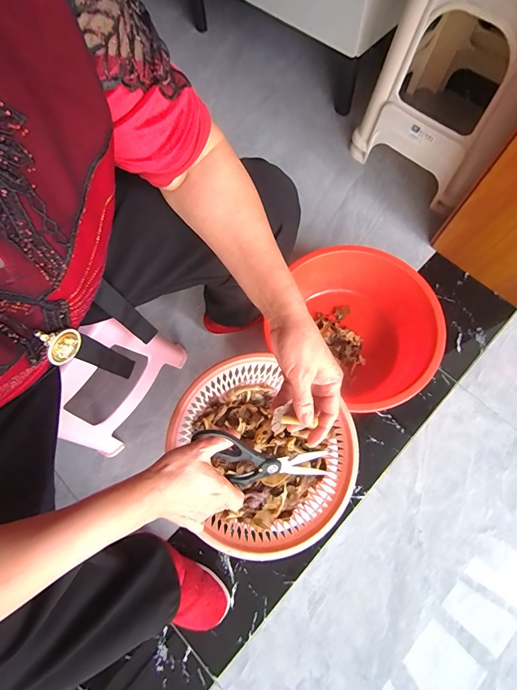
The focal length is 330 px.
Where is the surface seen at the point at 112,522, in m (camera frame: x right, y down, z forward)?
(-0.139, 0.169, 0.319)

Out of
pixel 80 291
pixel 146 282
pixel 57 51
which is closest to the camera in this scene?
pixel 57 51

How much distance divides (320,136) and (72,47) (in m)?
1.04

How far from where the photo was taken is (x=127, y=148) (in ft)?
0.96

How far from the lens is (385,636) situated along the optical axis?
64.0 cm

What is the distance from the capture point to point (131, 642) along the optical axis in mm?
478

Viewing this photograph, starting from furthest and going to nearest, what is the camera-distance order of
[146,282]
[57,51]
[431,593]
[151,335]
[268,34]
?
[268,34], [431,593], [151,335], [146,282], [57,51]

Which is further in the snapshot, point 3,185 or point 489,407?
point 489,407

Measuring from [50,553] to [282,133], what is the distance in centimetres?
118.7

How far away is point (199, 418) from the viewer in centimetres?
55.0

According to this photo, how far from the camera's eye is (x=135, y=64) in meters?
0.24

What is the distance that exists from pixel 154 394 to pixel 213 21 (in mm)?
1320

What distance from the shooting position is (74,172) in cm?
23.1

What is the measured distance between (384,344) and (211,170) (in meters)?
0.63

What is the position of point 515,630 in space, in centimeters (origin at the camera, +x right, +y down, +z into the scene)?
(48.4, 53.9, 63.1)

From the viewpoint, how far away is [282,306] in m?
0.35

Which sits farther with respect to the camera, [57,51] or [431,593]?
[431,593]

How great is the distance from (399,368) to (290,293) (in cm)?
57.2

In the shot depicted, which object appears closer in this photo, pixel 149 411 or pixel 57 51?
pixel 57 51

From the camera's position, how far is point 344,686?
620 mm

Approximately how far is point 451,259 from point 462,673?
890 millimetres

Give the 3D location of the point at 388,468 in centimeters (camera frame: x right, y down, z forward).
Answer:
(28.9, 27.3, 74.3)

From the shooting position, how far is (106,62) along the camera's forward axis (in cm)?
22.1
